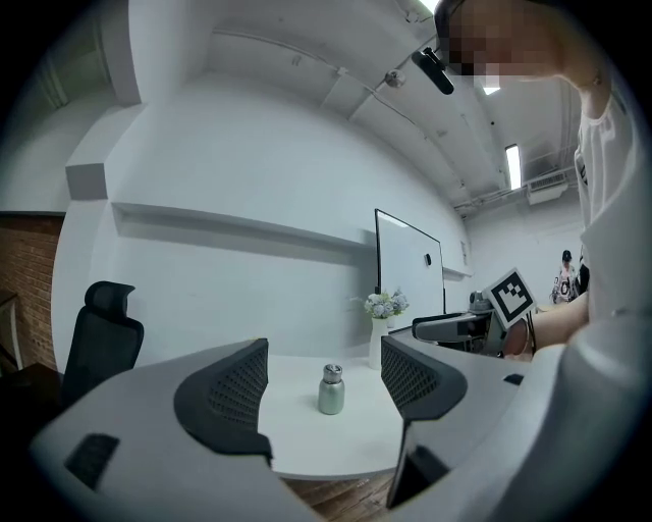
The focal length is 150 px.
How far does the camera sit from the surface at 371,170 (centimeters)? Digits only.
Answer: 145.6
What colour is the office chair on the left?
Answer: The office chair is black.
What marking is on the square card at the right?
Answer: It has a black and white blocky marker pattern.
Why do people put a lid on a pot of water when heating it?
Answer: A lid traps heat so the water boils faster.
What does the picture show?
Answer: A fisheye view of a white room with a light green bottle on a white table, a vase of flowers, a whiteboard, a black office chair and a person at the right.
